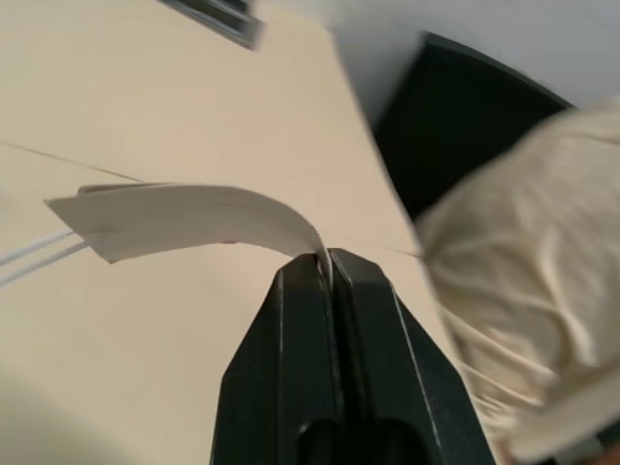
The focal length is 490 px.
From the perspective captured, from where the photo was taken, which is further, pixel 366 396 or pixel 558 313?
pixel 558 313

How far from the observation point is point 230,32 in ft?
1.73

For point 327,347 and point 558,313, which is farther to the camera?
point 558,313

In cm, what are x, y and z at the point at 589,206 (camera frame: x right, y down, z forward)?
(26.7, -2.5, 48.5)

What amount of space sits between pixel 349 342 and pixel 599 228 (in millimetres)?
487

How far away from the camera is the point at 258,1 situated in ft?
2.08

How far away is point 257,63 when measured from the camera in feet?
1.71

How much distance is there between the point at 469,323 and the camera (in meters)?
0.50

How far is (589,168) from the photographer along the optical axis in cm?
50.3

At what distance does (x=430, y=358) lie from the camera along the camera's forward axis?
0.223 feet

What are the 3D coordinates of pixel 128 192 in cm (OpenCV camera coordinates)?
(-3.6, -0.8, 9.5)

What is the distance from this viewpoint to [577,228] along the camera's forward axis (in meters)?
0.48

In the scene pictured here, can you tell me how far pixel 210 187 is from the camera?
0.312 ft

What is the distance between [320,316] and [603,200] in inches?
19.62

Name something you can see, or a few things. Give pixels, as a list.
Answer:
- curled white tag (184,217)

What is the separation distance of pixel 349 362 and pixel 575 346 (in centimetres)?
48.6

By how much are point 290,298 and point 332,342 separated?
10 mm

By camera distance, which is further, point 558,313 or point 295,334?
point 558,313
